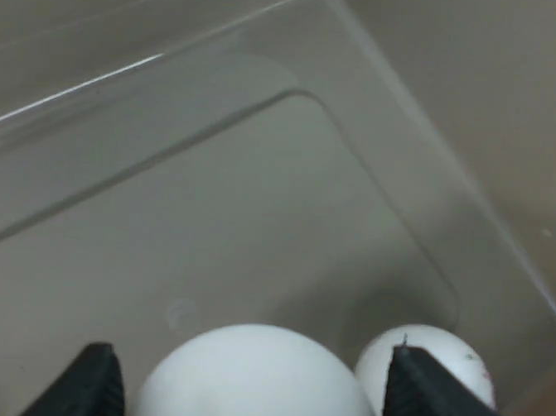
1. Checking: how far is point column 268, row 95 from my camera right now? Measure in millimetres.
279 millimetres.
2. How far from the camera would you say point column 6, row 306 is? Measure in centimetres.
21.8 centimetres.
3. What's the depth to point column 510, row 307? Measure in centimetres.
28.4 centimetres.
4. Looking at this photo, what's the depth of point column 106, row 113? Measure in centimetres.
25.0 centimetres.
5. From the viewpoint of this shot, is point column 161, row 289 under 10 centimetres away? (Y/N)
N.
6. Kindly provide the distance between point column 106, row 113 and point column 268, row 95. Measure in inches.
2.5 inches.
